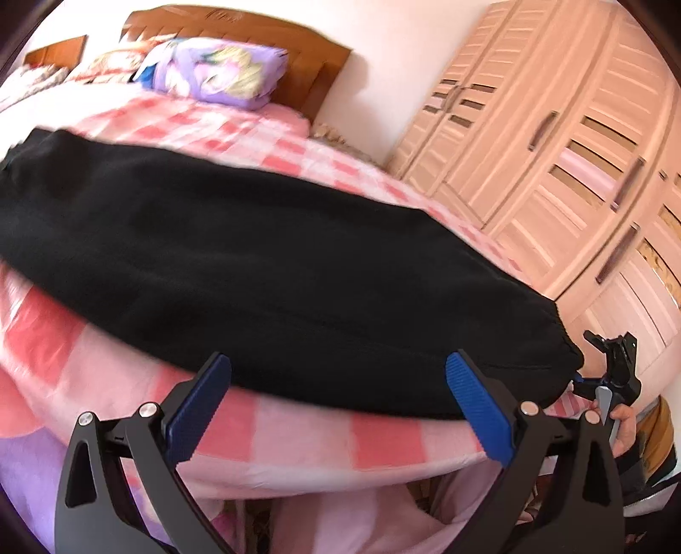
Compute the depth of pixel 324,482 in camera coordinates. Give it in mm.

I'd say 106 mm.

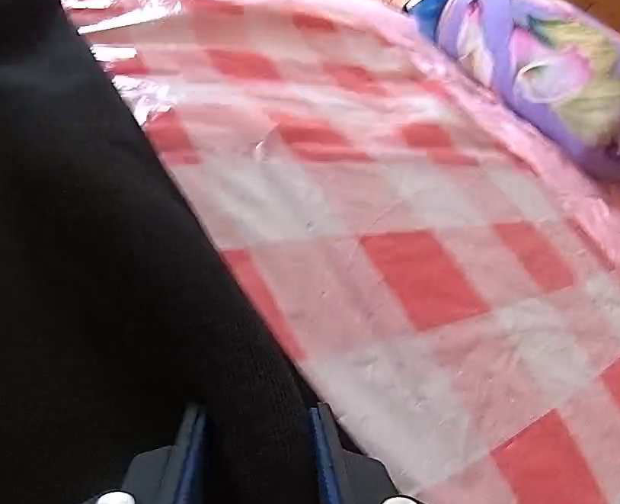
Compute the depth of pixel 558,457 in camera coordinates. Give it in mm.

I'd say 180 mm.

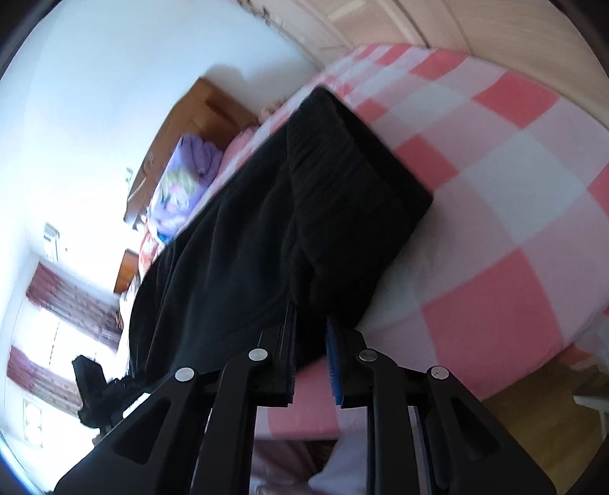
Compute the depth of pixel 340,259 in camera coordinates. Give it in mm.

I'd say 108 mm.

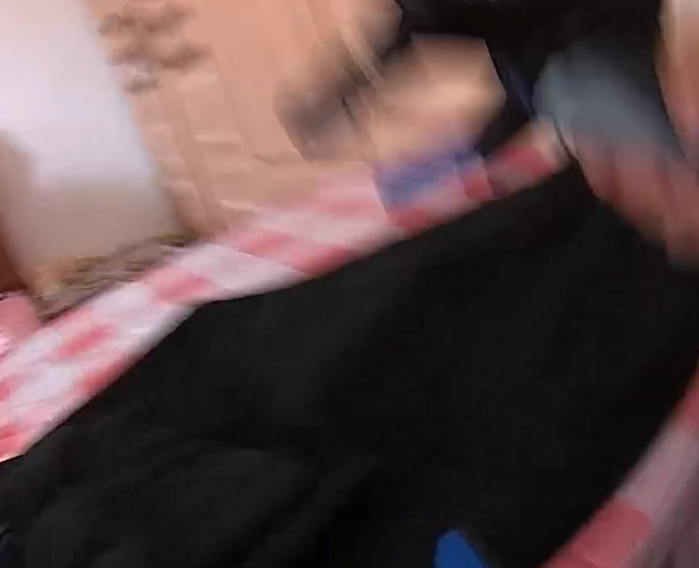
Compute the depth of pixel 150,224 in camera coordinates. Give it in mm.

I'd say 1815 mm.

